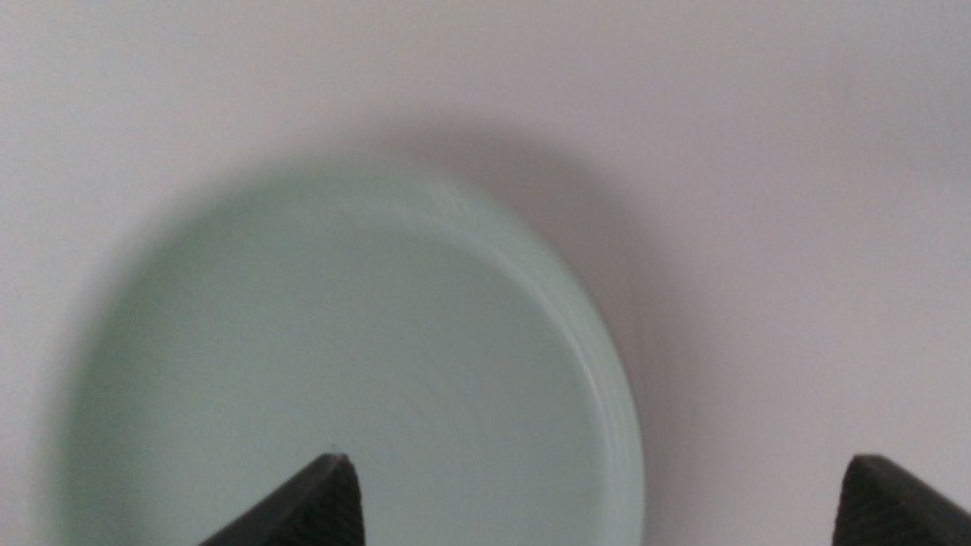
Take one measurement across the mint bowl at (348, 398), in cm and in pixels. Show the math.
Physical size ≈ 18.3 cm
Opposite edges: (73, 393), (629, 393)
Size in pixels = 629 − 73 = 556 px
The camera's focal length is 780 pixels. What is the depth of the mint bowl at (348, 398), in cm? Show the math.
Distance = focal length × physical size ÷ size in pixels = 780 × 18.3 ÷ 556 = 25.7 cm
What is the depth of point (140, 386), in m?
0.266
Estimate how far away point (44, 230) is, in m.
0.282
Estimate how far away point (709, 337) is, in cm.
24.4
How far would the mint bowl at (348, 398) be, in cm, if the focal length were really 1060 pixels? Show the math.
Distance = focal length × physical size ÷ size in pixels = 1060 × 18.3 ÷ 556 = 34.9 cm
